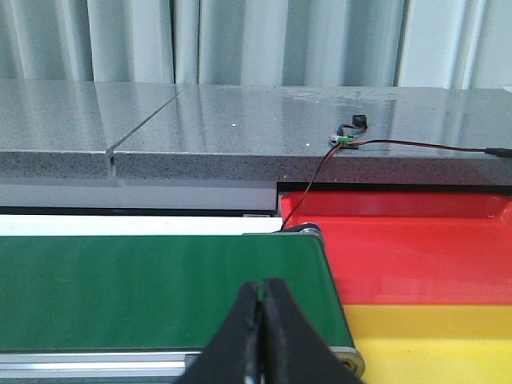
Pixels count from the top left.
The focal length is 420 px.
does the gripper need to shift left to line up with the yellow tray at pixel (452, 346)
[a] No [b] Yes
[a] No

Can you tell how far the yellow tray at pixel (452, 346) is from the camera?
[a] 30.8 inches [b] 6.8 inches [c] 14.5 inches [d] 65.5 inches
[c] 14.5 inches

